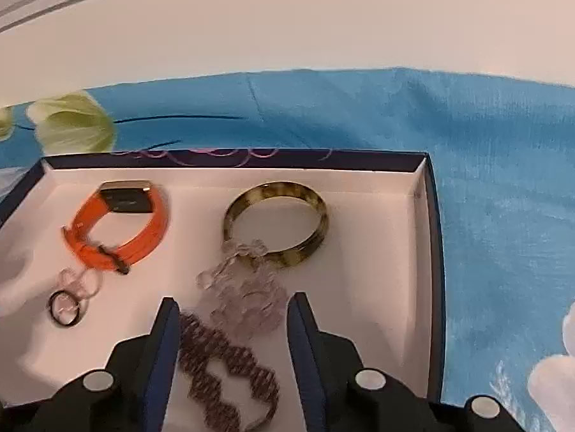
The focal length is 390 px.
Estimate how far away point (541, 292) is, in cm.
15.0
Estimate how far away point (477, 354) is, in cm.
14.3
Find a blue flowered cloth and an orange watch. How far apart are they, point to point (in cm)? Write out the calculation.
Blue flowered cloth: at (532, 232), depth: about 17.4 cm
Orange watch: at (117, 197), depth: about 25.7 cm
Gap in the image plane: about 24.8 cm
Depth gap = 25.7 - 17.4 = 8.3 cm
Straight-line distance = sqrt(gap in the image plane^2 + depth gap^2) = sqrt(24.8^2 + 8.3^2) = 26.2 cm
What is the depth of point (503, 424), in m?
0.057
